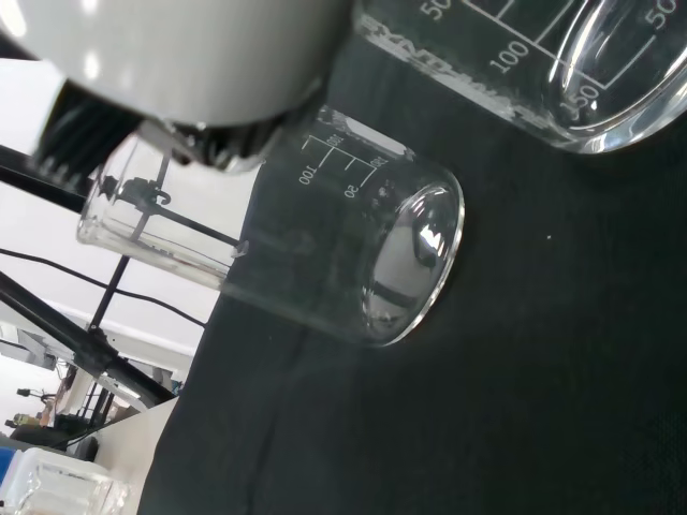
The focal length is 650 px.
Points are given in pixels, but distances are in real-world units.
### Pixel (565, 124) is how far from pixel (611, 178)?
0.6 inches

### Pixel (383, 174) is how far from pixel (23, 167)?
24.6 inches

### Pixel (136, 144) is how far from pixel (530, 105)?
3.7 inches

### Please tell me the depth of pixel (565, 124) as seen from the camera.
5.4 inches

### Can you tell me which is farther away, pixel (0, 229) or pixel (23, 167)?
pixel (0, 229)

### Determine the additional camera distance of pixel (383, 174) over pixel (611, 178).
3.2 inches

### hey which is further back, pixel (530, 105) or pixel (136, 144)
pixel (136, 144)

